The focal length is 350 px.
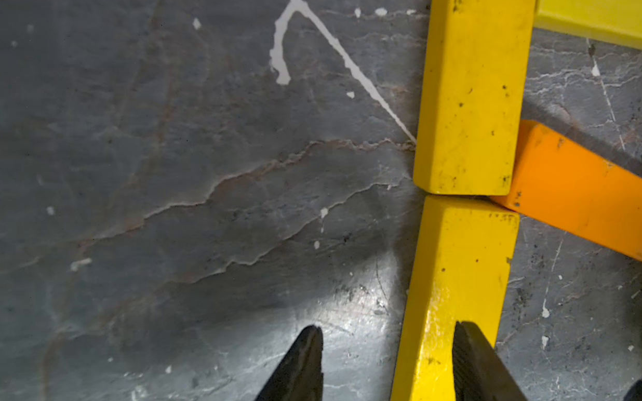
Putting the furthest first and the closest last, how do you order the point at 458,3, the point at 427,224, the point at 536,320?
the point at 536,320 > the point at 427,224 > the point at 458,3

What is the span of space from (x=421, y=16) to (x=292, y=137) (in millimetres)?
53

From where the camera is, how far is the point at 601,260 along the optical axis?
134 millimetres

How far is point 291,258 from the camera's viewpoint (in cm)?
11.3

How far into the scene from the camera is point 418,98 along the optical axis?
10.6 cm

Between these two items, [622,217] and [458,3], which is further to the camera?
[622,217]

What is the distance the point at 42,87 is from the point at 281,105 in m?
0.054

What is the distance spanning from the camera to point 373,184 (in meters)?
0.111

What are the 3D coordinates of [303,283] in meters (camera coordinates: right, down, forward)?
(-0.004, 0.024, 0.115)

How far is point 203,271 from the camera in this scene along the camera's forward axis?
11.0 centimetres

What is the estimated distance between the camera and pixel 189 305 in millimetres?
112

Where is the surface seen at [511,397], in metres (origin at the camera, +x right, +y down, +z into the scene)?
(0.034, 0.033, 0.061)

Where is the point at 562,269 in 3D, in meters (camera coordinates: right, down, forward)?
(0.099, 0.027, 0.131)

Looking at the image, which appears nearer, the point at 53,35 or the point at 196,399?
the point at 53,35

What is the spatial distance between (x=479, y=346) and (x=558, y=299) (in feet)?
0.279

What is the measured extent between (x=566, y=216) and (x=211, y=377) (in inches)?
4.87

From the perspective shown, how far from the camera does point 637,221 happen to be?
115 millimetres

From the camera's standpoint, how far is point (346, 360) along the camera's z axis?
0.125m

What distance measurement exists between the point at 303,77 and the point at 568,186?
94 mm

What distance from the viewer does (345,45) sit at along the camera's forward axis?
0.099 m

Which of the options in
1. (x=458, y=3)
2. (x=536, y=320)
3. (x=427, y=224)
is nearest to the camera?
(x=458, y=3)

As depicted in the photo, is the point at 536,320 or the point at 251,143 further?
the point at 536,320

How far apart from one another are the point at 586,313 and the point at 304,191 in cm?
13.3
